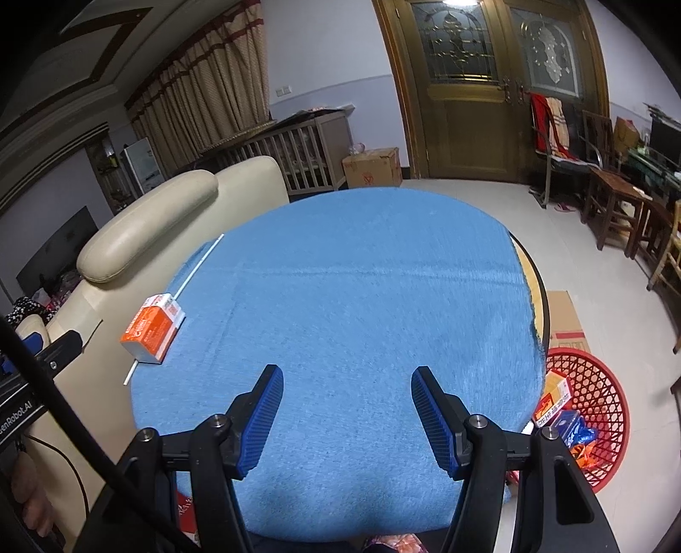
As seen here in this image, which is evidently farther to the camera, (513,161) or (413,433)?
(513,161)

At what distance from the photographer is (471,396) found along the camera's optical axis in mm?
244

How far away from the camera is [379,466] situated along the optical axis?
219mm

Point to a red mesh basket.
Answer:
(596, 409)

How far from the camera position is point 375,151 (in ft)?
7.354

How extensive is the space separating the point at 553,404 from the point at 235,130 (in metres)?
3.631

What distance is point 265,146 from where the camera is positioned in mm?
2046

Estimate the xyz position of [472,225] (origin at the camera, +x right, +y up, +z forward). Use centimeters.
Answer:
(26.8, 15.4, 49.0)

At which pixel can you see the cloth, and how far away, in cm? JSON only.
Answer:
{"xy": [362, 297], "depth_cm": 41.8}

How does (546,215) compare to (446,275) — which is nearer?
(446,275)

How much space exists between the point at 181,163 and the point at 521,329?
4403 millimetres

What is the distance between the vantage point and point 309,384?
0.320 metres

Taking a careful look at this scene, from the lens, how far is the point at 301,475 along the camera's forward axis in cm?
22.9

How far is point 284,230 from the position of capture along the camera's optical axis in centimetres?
67.9

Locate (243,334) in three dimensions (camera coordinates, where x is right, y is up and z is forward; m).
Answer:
(-0.169, -0.059, 0.413)

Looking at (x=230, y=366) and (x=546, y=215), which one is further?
(x=546, y=215)

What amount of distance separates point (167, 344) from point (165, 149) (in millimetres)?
4236

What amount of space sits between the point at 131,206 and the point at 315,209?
58.3 centimetres

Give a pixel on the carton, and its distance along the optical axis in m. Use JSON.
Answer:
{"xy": [152, 334], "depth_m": 0.384}

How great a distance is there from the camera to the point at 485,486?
0.047 m
